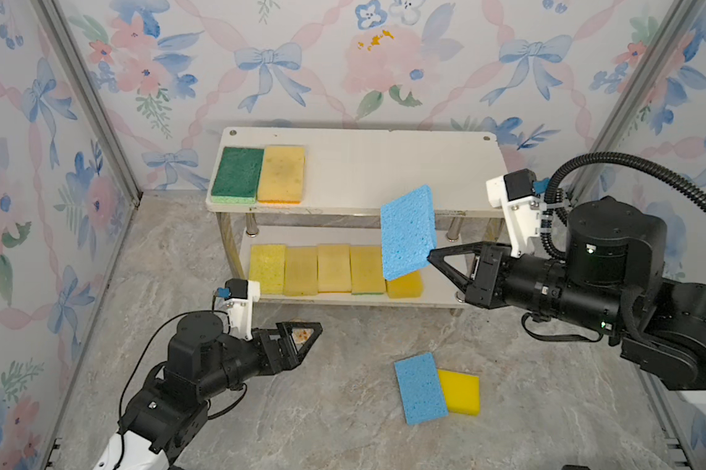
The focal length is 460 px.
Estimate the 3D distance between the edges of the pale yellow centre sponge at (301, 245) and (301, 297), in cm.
11.9
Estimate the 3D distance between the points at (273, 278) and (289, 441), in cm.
31.8
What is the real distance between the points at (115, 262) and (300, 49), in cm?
68.0
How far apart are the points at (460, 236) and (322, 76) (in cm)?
47.5
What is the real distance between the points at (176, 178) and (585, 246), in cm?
106.8
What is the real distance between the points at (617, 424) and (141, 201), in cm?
119.0
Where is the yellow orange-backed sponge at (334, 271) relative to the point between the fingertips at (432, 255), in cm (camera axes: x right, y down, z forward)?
-11.4, 4.6, 41.5
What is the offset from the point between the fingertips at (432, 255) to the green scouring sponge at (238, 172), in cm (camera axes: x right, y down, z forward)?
-27.2, -12.9, 19.0
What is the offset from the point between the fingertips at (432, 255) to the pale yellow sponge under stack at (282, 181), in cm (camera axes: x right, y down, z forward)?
-20.0, -11.3, 18.1
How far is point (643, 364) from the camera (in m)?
0.389
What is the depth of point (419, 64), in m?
0.990
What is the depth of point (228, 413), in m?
0.668
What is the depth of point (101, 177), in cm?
111.4
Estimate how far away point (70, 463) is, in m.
0.814
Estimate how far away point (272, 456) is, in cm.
82.2
